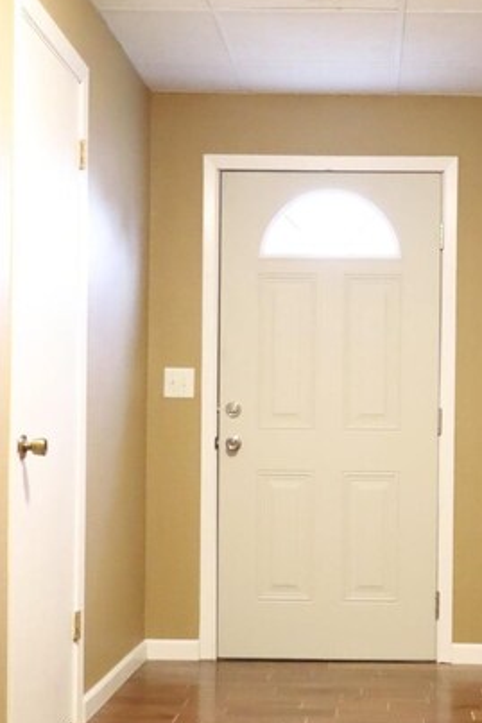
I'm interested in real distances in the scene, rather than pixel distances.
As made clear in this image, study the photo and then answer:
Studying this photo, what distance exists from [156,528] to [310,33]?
2.15 m

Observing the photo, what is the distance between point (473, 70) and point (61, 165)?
1.91 meters

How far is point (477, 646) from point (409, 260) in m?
1.69

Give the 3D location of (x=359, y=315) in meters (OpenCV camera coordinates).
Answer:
(0.51, -0.19, 5.35)

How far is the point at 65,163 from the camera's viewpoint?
3.90 metres

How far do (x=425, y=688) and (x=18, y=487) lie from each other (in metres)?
2.08

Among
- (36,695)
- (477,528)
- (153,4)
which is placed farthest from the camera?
(477,528)

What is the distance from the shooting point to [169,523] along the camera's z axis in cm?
535

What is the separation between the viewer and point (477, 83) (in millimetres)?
5133

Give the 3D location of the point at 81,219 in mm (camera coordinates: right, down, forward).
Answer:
(-511, -454, 4118)

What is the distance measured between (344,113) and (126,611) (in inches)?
90.6

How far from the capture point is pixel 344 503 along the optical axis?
5.33m

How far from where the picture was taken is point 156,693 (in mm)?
4586

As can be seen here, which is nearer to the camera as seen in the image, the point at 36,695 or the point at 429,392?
the point at 36,695

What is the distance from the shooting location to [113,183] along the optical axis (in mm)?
4670

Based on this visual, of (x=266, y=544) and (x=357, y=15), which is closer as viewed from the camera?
(x=357, y=15)

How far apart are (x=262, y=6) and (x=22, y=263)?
4.83 ft

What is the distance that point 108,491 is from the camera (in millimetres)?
4579

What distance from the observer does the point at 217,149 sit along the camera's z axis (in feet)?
17.8

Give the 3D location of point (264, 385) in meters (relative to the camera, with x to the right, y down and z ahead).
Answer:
(0.10, 0.11, 5.39)

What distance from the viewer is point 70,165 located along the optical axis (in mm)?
3975

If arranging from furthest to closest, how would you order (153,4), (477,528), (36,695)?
(477,528)
(153,4)
(36,695)

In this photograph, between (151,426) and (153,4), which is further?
(151,426)
